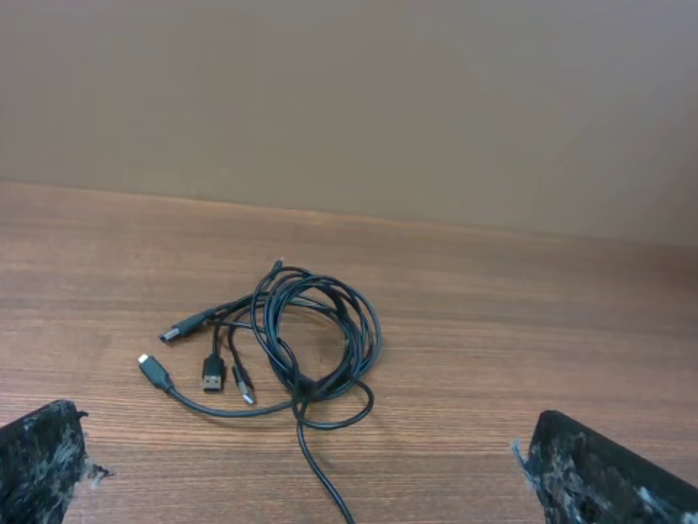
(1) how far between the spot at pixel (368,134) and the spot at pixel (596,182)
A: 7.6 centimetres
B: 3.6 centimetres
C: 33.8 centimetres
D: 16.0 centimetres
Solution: C
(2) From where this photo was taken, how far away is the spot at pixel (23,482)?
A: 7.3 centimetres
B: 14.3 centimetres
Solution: A
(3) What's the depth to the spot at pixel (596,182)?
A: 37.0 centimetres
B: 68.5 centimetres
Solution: B
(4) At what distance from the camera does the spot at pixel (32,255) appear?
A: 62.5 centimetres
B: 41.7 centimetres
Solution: B
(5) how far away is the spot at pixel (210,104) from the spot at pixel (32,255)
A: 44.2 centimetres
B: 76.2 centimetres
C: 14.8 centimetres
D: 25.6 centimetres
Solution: D
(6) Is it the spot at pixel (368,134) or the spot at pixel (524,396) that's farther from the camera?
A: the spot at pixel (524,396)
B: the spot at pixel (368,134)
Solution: B
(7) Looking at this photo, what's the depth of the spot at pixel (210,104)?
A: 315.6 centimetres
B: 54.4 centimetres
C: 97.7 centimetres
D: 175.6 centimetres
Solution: B
